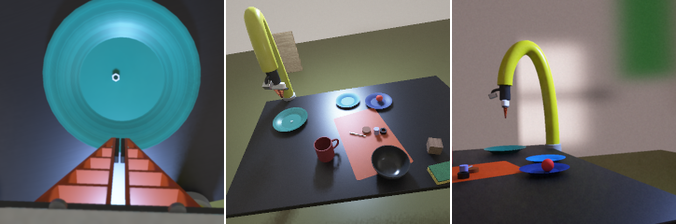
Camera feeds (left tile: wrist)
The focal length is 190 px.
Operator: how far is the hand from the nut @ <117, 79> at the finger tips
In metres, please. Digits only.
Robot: 0.160
